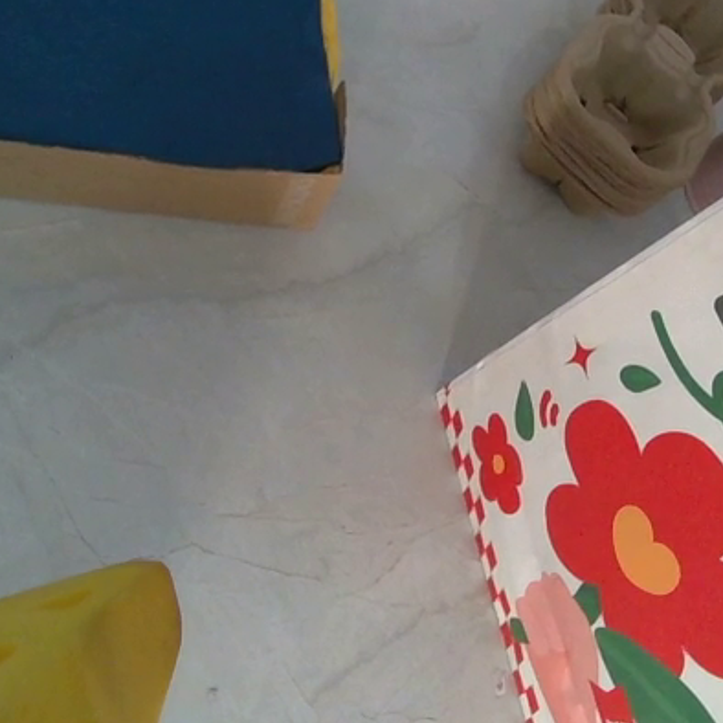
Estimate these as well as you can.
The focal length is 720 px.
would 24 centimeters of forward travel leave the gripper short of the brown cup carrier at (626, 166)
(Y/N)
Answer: Y
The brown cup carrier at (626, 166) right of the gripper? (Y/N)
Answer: Y
